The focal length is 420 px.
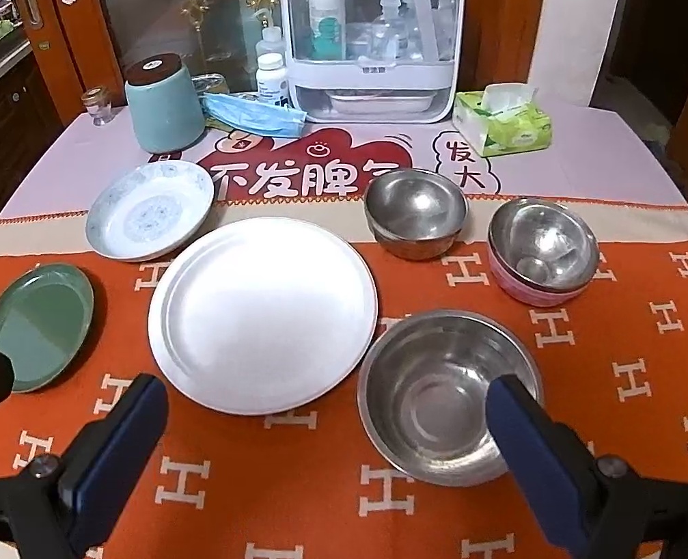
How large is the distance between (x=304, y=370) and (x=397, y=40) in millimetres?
459

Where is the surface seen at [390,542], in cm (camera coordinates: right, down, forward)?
(3.8, 20.7, 28.1)

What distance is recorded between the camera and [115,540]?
0.27 m

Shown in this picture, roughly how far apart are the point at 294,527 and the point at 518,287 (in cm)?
28.8

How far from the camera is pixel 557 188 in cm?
52.6

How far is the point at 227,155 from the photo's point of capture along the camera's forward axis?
0.58 meters

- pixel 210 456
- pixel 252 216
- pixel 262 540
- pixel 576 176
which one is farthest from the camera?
pixel 576 176

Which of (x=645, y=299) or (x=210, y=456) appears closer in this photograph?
(x=210, y=456)

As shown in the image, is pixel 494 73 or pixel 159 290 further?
pixel 494 73

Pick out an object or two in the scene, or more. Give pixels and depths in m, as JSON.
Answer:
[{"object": "big steel bowl", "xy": [450, 395], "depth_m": 0.355}, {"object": "pale patterned plate", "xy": [150, 210], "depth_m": 0.499}, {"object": "large white plate", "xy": [262, 311], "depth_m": 0.411}, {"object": "pink-sided steel bowl", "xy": [542, 250], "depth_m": 0.411}, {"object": "green plate", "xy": [39, 327], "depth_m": 0.390}, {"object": "smaller steel bowl", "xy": [416, 212], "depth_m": 0.452}]

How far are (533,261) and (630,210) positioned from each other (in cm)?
24.6

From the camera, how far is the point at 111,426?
0.09 meters

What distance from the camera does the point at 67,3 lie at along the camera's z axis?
0.51 meters

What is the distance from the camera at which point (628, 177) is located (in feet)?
1.80

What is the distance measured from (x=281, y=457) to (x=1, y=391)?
255 millimetres

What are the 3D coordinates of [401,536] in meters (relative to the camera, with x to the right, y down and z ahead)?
(0.047, 0.203, 0.284)

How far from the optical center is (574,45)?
597 mm

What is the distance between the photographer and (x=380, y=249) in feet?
1.51
